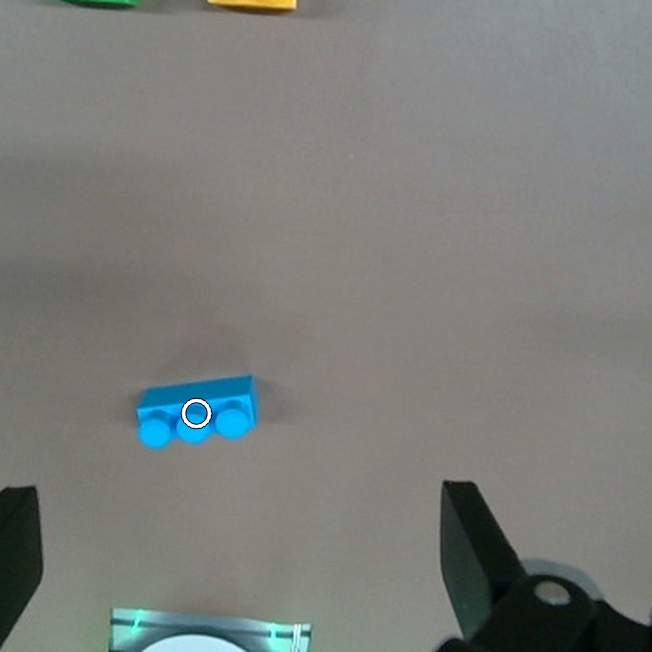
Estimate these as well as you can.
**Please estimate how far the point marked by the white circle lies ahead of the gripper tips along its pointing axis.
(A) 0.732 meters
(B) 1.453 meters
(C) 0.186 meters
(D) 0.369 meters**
(D) 0.369 meters

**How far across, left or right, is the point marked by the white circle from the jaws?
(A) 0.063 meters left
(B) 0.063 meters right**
(A) 0.063 meters left

